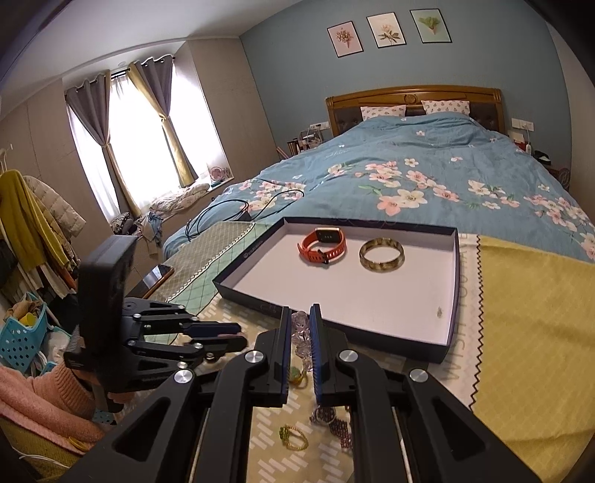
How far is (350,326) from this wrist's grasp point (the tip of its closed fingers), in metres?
0.078

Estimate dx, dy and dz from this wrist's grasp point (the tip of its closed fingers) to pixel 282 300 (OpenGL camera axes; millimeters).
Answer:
(-22, -17, -156)

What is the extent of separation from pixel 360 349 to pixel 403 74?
2374 millimetres

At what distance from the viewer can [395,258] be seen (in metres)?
0.288

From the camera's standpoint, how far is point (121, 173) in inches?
66.89

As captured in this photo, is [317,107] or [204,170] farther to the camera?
[204,170]

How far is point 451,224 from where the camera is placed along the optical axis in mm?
419

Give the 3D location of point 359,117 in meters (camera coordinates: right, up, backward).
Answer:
(0.594, 1.379, -1.895)

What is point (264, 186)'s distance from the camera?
1.113 meters

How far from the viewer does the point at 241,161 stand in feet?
8.135

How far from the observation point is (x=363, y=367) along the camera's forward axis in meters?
0.068

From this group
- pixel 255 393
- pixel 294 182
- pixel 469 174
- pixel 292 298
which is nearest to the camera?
pixel 255 393

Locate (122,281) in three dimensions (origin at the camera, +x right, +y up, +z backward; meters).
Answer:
(-0.142, -0.019, -0.142)

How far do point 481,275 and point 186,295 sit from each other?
0.440 metres

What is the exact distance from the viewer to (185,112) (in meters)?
2.041

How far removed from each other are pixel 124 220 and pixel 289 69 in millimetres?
2418

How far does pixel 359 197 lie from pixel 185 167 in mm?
2360

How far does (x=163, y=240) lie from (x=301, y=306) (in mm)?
2117

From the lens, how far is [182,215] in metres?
2.040

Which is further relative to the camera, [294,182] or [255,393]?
[294,182]

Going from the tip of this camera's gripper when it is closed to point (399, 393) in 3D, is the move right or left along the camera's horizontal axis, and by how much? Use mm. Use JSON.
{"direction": "right", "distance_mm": 31}

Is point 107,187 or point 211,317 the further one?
point 107,187

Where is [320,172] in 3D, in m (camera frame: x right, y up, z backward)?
(0.102, 0.401, -1.022)

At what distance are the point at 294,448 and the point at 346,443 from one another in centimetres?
4.2

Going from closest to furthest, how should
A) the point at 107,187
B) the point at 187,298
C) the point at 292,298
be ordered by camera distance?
the point at 292,298
the point at 187,298
the point at 107,187

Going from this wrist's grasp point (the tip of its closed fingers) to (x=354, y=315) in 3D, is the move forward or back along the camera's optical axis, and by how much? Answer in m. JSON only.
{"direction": "forward", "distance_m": 0.106}

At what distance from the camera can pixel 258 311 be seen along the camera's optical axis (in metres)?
0.277
